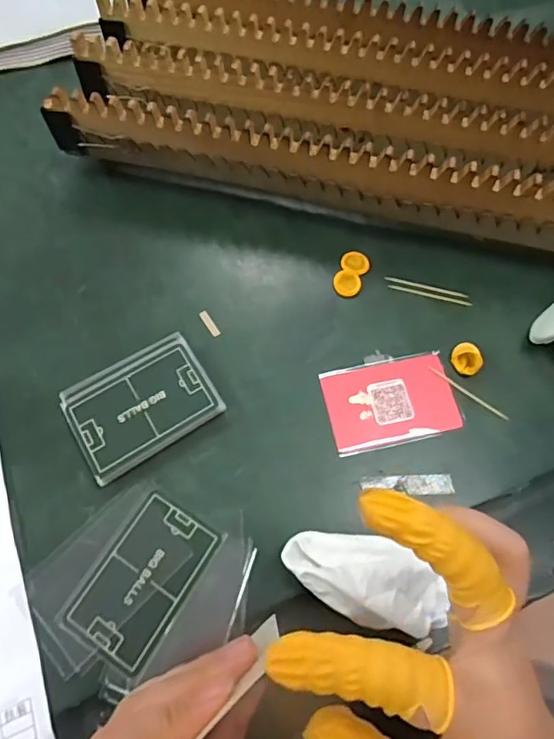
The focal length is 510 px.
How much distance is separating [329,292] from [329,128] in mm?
129

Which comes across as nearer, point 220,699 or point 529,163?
point 220,699

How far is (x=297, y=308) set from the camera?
375 millimetres

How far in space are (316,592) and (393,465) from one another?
9.6 cm

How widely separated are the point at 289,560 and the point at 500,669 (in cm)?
12.4

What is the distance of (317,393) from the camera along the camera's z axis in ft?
1.161

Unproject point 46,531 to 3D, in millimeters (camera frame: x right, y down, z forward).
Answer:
(-137, 95, 322)

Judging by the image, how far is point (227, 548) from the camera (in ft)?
1.046

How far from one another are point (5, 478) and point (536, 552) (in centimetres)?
33.3

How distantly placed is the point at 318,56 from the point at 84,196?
221mm

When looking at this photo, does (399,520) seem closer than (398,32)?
Yes

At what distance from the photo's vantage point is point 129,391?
0.340 meters

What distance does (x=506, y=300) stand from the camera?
37.7 centimetres

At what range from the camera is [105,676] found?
295 mm

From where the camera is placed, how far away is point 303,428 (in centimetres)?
34.6

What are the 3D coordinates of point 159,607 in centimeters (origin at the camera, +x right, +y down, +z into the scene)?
(-6.6, 13.3, 30.8)

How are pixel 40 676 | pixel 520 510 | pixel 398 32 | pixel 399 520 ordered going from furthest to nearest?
pixel 398 32 → pixel 520 510 → pixel 40 676 → pixel 399 520

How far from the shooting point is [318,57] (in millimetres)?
390

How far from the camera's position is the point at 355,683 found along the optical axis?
175 millimetres

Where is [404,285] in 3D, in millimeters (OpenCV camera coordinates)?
(97, -65, 384)

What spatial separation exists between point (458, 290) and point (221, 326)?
18.0 cm

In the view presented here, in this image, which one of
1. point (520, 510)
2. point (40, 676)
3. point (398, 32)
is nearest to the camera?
point (40, 676)

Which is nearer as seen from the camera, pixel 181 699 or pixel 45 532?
pixel 181 699
